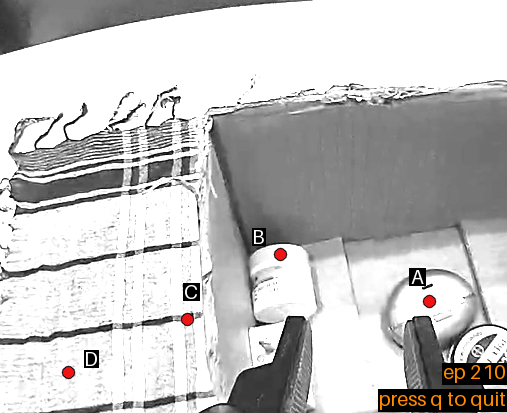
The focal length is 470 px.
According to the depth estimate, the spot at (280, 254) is 28.8 centimetres from the camera.
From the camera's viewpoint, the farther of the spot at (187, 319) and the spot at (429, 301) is the spot at (187, 319).
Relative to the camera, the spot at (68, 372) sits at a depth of 31.6 centimetres.
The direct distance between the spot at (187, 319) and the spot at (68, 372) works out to 10.4 centimetres.
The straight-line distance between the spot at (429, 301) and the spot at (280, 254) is 10.0 centimetres.
